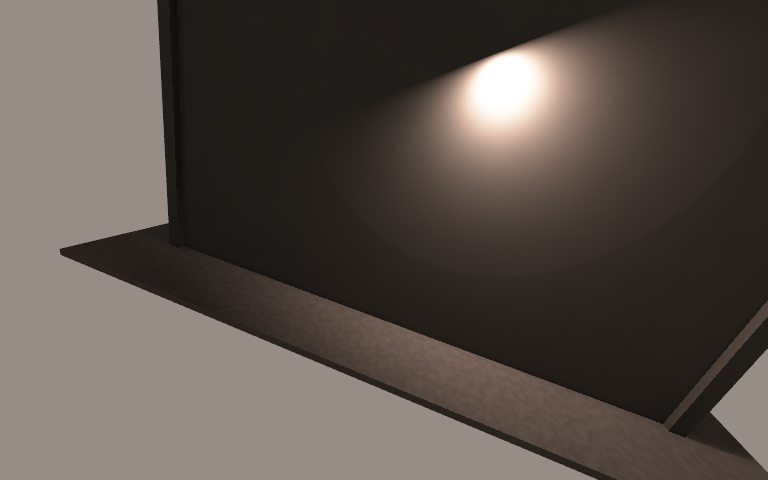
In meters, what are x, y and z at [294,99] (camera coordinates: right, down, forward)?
(-0.584, -0.917, 1.810)

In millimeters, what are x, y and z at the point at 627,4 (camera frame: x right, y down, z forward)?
(1117, -1081, 1272)

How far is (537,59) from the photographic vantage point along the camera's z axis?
141.7 cm

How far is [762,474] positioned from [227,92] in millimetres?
4053

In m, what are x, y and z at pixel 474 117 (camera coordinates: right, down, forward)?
(0.512, -0.692, 1.567)

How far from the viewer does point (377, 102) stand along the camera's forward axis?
168.0 cm

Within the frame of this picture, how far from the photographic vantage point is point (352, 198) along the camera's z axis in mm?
1903

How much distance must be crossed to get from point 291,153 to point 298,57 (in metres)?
0.582

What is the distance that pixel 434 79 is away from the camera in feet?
5.134

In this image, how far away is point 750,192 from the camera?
1348mm

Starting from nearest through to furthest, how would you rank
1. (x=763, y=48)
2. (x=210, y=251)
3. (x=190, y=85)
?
1. (x=763, y=48)
2. (x=190, y=85)
3. (x=210, y=251)

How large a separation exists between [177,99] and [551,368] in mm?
3254

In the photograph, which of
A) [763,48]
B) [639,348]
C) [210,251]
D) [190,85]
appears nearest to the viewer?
[763,48]

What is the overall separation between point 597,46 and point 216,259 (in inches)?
113.96

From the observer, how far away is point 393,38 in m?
1.560

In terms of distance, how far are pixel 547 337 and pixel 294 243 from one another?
189.5 cm

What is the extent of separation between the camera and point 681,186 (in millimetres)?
1411

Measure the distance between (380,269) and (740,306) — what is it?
6.616 ft

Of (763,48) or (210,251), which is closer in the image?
(763,48)

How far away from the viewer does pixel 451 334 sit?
2.004 meters

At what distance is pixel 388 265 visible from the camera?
1978 millimetres

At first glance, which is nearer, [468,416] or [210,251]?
[468,416]

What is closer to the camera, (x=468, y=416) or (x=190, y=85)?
(x=468, y=416)
